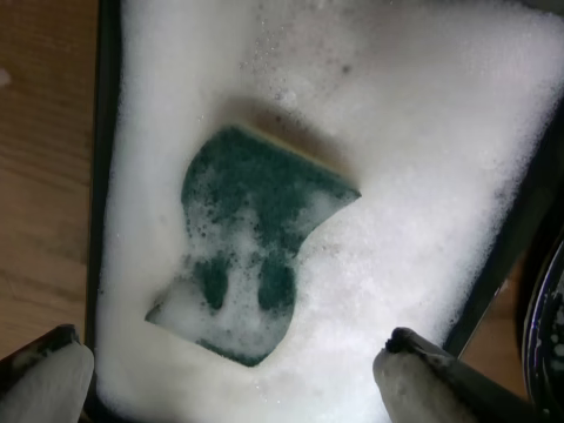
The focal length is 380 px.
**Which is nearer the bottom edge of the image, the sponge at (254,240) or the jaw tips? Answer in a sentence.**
The jaw tips are closer to the bottom edge than the sponge at (254,240).

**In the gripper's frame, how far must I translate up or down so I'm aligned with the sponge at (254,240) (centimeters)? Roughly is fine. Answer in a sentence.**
You'd move 3 cm down.

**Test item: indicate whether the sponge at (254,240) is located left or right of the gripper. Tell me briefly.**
Should be right.

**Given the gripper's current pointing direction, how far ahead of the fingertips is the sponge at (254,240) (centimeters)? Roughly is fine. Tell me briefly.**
Roughly 10 cm ahead of the tips.

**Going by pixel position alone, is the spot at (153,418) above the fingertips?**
No.

